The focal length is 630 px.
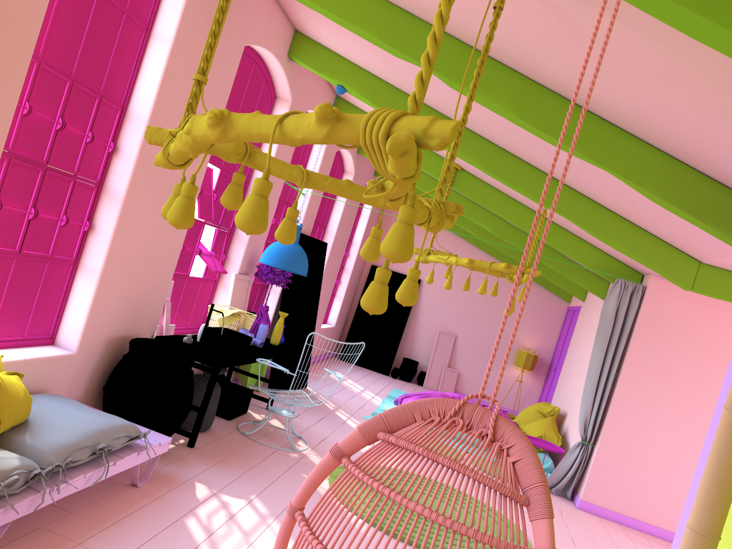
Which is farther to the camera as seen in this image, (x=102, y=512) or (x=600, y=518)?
(x=600, y=518)

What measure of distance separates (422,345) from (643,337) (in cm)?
678

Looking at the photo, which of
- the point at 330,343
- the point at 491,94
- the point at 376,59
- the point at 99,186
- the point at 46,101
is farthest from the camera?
the point at 330,343

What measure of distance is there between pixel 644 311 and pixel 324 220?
5353mm

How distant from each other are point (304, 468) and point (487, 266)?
307cm

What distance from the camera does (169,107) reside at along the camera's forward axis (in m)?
4.81

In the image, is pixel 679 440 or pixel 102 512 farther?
pixel 679 440

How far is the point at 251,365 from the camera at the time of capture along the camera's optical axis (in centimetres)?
789

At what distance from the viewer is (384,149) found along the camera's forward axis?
1726 millimetres

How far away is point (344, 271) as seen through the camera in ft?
43.5

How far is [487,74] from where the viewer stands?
14.0 ft

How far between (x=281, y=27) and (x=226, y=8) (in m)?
3.55

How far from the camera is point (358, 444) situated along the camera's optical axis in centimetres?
183

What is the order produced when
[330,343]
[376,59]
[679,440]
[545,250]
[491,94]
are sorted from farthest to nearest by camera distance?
[330,343]
[545,250]
[679,440]
[376,59]
[491,94]

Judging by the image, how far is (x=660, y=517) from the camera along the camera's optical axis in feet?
24.2

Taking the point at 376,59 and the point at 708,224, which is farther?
the point at 376,59

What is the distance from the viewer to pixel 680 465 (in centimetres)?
738

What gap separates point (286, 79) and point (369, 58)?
3.95 ft

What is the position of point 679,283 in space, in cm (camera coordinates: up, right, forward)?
(-2, 291, 589)

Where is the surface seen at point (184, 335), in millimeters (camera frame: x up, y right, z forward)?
(-522, -1766, 6152)

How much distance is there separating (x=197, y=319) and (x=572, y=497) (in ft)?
16.7

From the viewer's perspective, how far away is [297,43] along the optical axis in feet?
21.7

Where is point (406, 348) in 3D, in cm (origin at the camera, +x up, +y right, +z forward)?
(-147, 89, 1400)
